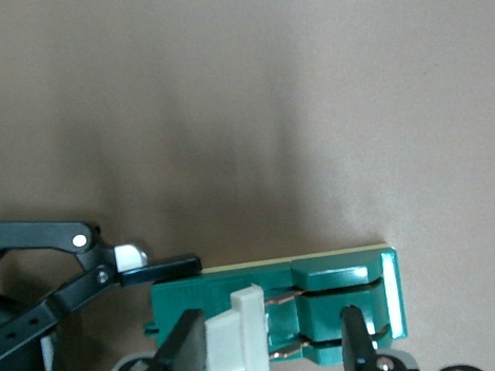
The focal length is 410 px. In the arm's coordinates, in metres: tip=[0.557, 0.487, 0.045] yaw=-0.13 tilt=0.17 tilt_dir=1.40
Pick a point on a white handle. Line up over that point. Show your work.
White handle: at (238, 338)
Spot straight below the gripper: (272, 333)
Error right in the image: about -0.012 m
Error up in the image: about 0.000 m
Image right, in the arm's axes = (cos(yaw), sin(yaw)) = (cos(-0.13), sin(-0.13)) = (0.992, -0.130)
Image up, in the arm's axes = (-sin(yaw), cos(yaw)) = (0.130, 0.992)
Move = error right * image right + error up * image up = -0.012 * (0.992, -0.130) + 0.000 * (0.130, 0.992) = (-0.012, 0.002) m
Target = tip + move = (0.557, 0.487) + (-0.012, 0.002) = (0.545, 0.489) m
Length of the move = sqrt((-0.012)^2 + 0.002^2) = 0.012 m
Lined up to begin with (within 0.02 m)? 0.012 < 0.02, so yes
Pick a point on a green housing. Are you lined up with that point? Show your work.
Green housing: at (328, 308)
Spot straight below the gripper: (272, 333)
Error right in the image: about 0.024 m
Error up in the image: about 0.008 m
Image right, in the arm's axes = (cos(yaw), sin(yaw)) = (cos(-0.13), sin(-0.13)) = (0.992, -0.130)
Image up, in the arm's axes = (-sin(yaw), cos(yaw)) = (0.130, 0.992)
Move = error right * image right + error up * image up = 0.024 * (0.992, -0.130) + 0.008 * (0.130, 0.992) = (0.025, 0.005) m
Target = tip + move = (0.557, 0.487) + (0.025, 0.005) = (0.582, 0.492) m
Length of the move = sqrt(0.025^2 + 0.005^2) = 0.025 m
Lined up (within 0.02 m)? 0.025 >= 0.02, so no
